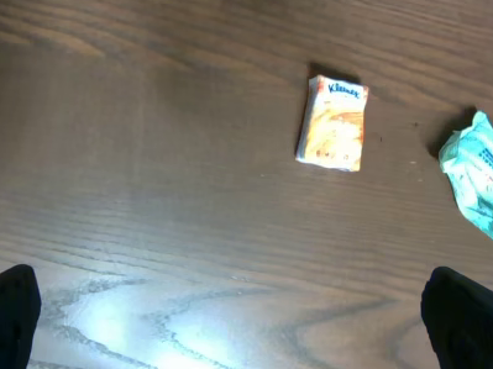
Q: What distance lies between the teal packet and the tips of the gripper?
A: About 34.0 centimetres straight-line.
